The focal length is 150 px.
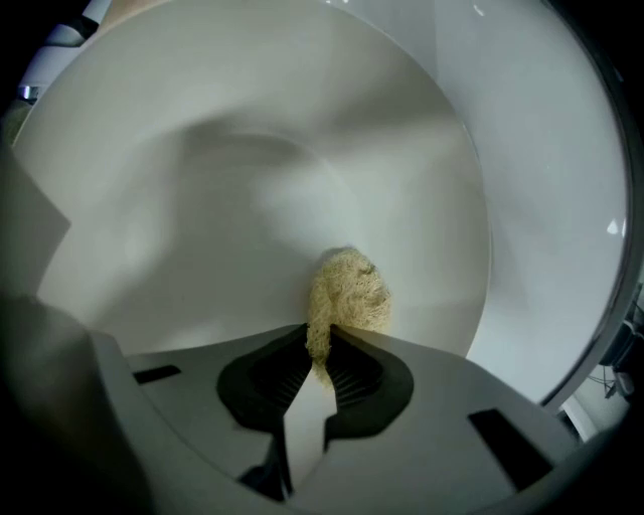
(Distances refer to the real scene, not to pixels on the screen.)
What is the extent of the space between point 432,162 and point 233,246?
0.506ft

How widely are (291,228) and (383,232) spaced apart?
7.1cm

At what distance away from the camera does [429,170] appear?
8.5 cm

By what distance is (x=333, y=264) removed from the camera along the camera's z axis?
0.12m

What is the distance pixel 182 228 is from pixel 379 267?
15.2 cm

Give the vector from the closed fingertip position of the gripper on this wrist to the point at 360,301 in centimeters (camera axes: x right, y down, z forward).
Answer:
(3.8, -1.3, 1.2)

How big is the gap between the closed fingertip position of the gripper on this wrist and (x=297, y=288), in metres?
0.03

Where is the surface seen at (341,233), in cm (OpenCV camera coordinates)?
(1.5, -1.5, 11.8)

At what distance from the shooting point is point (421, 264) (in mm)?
100

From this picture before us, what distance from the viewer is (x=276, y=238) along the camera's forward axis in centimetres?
11.1

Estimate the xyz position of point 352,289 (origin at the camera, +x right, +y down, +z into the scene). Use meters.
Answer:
(0.024, 0.029, 0.119)

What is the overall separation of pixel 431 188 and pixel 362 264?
3.06 inches

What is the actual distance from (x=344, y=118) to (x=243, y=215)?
107 mm

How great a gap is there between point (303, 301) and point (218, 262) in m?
0.07

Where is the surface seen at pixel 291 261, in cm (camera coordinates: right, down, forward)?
(-2.4, 0.6, 11.4)

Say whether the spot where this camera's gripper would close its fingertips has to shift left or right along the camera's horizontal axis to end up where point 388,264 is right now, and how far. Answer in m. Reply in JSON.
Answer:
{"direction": "right", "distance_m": 0.058}

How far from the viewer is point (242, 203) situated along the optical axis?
0.10 metres

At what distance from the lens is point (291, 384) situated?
77 mm

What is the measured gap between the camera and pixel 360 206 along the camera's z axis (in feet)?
0.37

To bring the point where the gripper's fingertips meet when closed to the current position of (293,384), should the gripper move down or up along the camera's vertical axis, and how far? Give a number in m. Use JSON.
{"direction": "down", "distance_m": 0.033}

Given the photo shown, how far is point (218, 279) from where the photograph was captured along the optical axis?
10.1cm

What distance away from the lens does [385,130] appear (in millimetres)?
89
